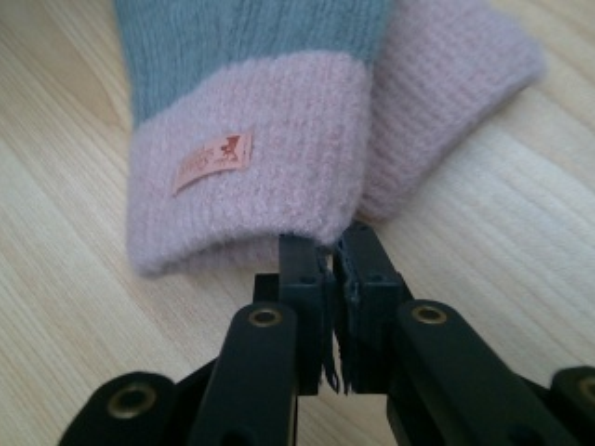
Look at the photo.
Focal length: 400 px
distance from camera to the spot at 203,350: 5.4 inches
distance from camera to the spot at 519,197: 5.3 inches
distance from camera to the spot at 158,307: 5.5 inches
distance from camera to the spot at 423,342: 2.5 inches
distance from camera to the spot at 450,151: 5.5 inches
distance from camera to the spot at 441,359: 2.4 inches
